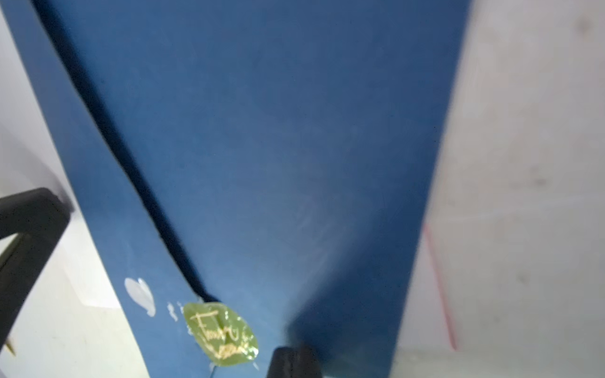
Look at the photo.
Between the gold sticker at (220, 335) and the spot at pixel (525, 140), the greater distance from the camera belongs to the gold sticker at (220, 335).
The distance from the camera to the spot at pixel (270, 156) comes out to 6.8 centimeters.
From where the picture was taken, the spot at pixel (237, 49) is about 6.0 centimeters away.
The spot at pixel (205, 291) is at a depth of 10.6 centimeters.
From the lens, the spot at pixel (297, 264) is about 8.1 centimeters away.
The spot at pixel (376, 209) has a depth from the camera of 6.4 centimeters.
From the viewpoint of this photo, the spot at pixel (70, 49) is 7.8 centimeters away.
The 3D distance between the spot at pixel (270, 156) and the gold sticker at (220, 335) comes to 7.5 centimeters.
